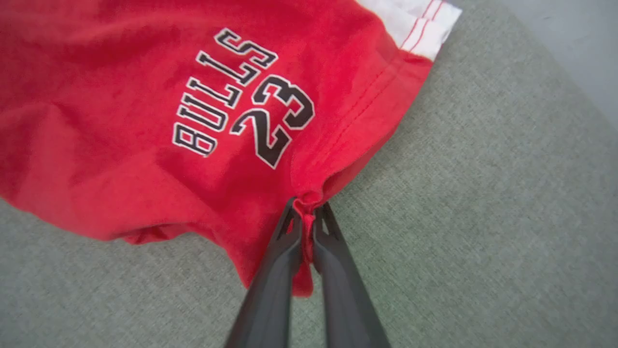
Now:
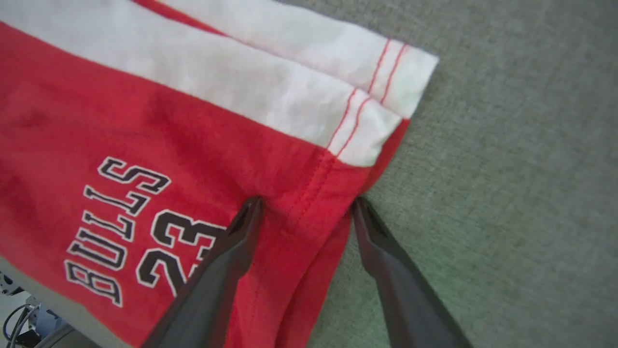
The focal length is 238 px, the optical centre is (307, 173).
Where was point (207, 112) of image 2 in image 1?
out of view
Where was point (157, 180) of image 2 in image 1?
moved
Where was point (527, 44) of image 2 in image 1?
out of view
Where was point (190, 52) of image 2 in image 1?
out of view
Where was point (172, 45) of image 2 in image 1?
out of view
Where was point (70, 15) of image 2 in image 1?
out of view
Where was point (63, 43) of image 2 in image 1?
out of view
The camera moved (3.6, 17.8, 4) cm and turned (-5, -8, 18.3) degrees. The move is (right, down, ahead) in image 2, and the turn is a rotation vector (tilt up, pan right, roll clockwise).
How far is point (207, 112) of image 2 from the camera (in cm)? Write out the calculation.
Same point in image 1: out of view, so can't triangulate
Depth by eye ≈ 9.1 cm
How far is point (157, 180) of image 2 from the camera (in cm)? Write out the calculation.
Same point in image 1: it moved, so can't triangulate
Depth by eye ≈ 9.7 cm
